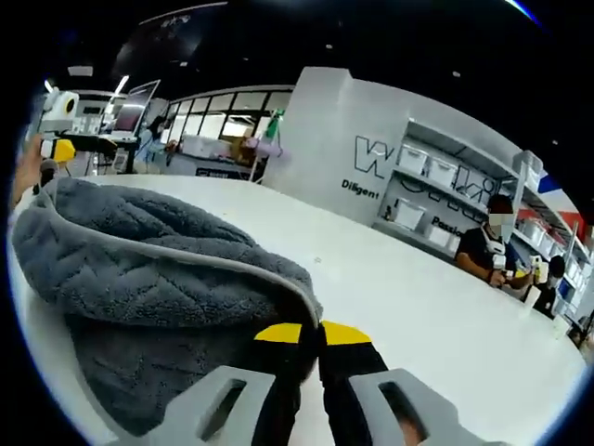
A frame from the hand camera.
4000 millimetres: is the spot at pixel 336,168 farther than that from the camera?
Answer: No.
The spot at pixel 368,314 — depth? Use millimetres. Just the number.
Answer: 227
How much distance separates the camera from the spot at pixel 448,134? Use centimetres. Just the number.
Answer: 144.4
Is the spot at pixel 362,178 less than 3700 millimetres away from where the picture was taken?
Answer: Yes.
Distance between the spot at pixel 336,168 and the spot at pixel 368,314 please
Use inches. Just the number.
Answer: 99.6
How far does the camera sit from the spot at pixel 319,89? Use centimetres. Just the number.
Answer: 231.7
